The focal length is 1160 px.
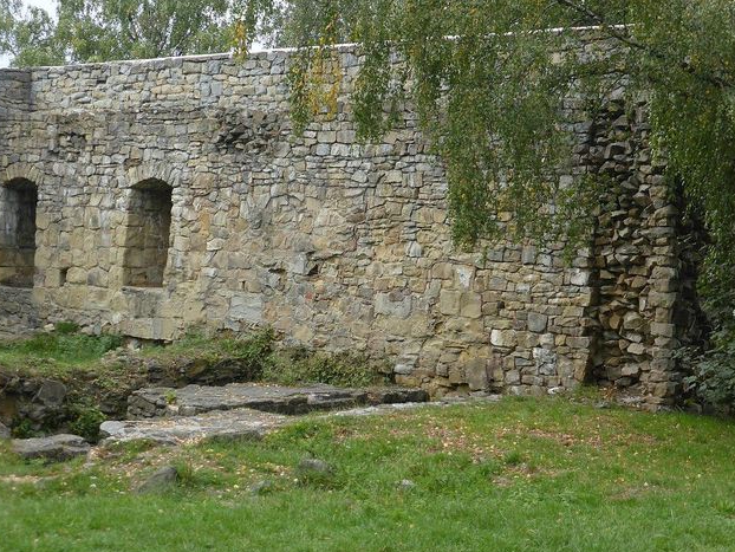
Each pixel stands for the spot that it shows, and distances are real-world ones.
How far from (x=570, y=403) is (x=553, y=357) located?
0.74 metres

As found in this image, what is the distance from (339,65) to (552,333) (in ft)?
14.0

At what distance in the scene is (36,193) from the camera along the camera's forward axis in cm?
1864

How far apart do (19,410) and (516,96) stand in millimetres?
6230

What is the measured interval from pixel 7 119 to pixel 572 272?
971 centimetres

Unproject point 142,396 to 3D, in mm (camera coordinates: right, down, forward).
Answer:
(-2443, 1308, 12558)

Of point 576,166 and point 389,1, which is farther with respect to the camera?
point 576,166

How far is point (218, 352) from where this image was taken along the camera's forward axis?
14.8 metres

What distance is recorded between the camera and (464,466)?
9.23 meters

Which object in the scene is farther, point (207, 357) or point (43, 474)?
point (207, 357)

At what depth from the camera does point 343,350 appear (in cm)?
1434

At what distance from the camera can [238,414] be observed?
1146 cm

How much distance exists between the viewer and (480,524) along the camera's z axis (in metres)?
7.63

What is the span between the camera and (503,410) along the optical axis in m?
11.7

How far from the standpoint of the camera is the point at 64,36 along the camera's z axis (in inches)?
1208

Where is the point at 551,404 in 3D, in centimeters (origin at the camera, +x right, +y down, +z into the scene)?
(191, 134, 1206)

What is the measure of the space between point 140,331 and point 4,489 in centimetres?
873

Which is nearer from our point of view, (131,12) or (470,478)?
(470,478)

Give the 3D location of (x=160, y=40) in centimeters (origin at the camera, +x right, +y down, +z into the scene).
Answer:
(-555, -629, 3096)

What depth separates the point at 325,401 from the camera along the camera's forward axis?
12.4m

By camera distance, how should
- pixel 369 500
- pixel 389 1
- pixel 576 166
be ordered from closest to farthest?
pixel 369 500 → pixel 389 1 → pixel 576 166

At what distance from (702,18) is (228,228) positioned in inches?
311

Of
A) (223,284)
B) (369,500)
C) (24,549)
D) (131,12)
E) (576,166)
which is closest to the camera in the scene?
(24,549)
